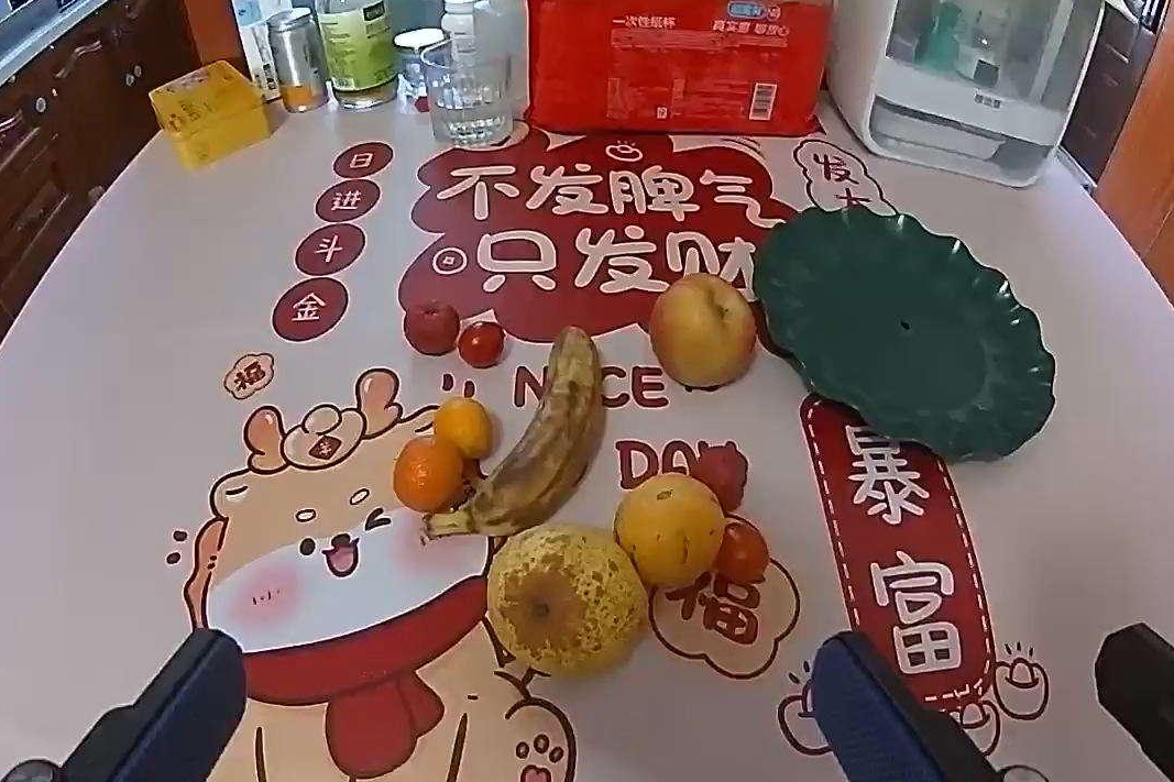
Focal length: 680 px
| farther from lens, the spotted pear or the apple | the apple |
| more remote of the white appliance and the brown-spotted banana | the white appliance |
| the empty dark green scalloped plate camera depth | 16 inches |
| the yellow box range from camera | 23 inches |
